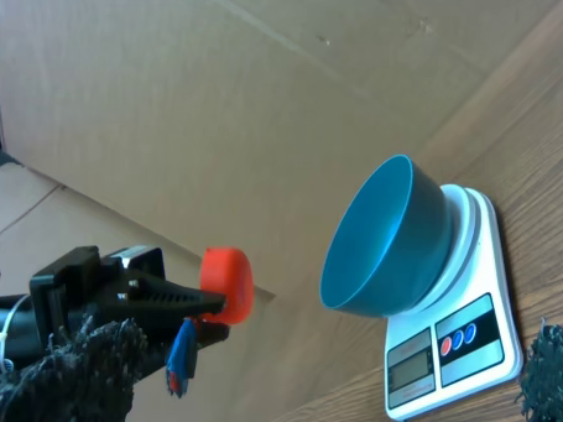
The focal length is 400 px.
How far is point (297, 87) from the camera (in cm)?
66.3
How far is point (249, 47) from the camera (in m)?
0.635
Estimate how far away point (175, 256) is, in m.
1.023
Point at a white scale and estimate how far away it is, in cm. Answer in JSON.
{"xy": [454, 347], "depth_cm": 32.3}
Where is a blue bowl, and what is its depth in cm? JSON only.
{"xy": [365, 291], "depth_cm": 33.4}
